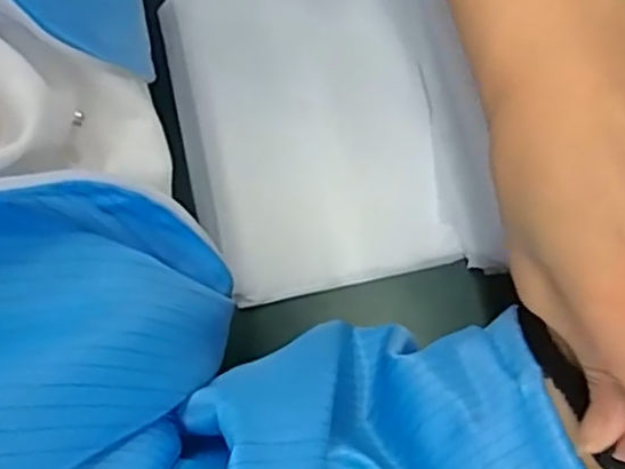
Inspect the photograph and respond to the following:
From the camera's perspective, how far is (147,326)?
239 millimetres

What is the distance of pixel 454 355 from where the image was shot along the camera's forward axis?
259 millimetres

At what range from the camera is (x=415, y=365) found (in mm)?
261

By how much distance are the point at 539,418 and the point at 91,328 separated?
0.147 m

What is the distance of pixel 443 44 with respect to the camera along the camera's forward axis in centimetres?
36.6

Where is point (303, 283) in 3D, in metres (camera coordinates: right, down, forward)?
(-0.004, 0.025, 0.362)

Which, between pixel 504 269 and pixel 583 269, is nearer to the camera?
pixel 583 269

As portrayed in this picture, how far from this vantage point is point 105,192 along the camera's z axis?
25.0 centimetres

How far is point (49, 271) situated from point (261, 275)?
15.8 centimetres

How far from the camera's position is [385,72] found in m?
0.381

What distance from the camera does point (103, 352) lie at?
220mm

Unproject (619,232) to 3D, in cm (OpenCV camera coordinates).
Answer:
(7.9, -0.1, 17.3)

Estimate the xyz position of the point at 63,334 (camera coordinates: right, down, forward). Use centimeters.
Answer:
(-6.9, 2.9, 21.0)

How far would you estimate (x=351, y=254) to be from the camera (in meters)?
0.362

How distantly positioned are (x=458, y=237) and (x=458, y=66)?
0.087 m

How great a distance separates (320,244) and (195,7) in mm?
152

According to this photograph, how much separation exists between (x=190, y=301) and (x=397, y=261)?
5.06 inches

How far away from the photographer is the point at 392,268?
358mm

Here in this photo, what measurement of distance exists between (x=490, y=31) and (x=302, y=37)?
7.81 inches

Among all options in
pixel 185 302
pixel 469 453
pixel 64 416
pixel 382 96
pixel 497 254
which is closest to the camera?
pixel 64 416

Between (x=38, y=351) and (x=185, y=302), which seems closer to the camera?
(x=38, y=351)

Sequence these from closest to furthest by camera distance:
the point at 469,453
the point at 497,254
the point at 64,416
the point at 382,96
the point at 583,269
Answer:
the point at 583,269 < the point at 64,416 < the point at 469,453 < the point at 497,254 < the point at 382,96

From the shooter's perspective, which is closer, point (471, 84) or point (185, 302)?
point (185, 302)
